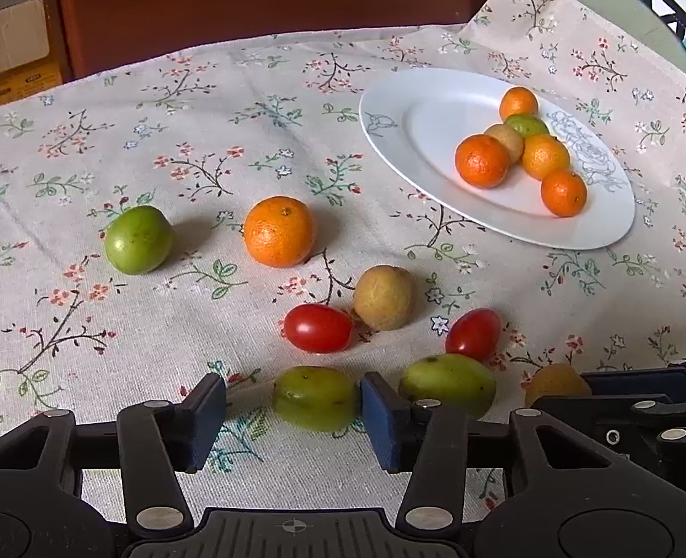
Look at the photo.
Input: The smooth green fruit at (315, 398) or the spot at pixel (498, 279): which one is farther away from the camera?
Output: The spot at pixel (498, 279) is further.
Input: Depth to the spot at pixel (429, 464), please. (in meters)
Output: I'd estimate 0.080 m.
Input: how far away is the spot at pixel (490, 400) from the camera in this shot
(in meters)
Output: Its depth is about 0.160 m.
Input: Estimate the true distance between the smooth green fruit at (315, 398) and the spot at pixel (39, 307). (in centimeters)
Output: Best guess: 13.5 cm.
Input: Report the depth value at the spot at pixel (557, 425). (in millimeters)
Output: 90 mm.
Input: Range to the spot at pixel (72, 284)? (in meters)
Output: It's roughly 0.189 m from the lens.
